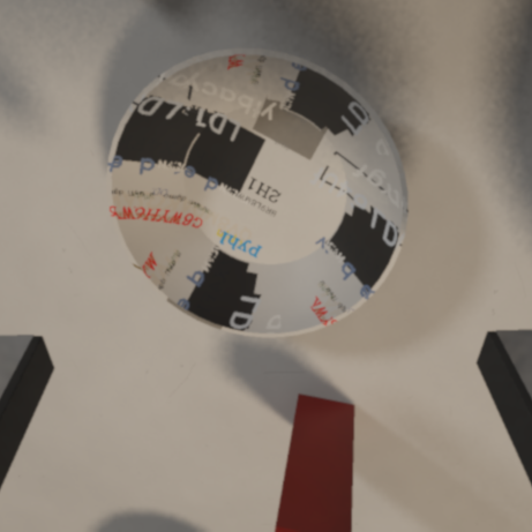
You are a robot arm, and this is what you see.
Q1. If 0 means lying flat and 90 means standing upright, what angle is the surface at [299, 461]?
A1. ~90°

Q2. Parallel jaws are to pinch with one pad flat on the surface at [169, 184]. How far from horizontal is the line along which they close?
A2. ~43°

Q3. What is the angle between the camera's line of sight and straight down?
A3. ~30°

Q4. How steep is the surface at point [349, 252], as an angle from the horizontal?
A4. ~48°

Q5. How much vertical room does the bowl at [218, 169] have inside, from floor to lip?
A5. ~2 cm

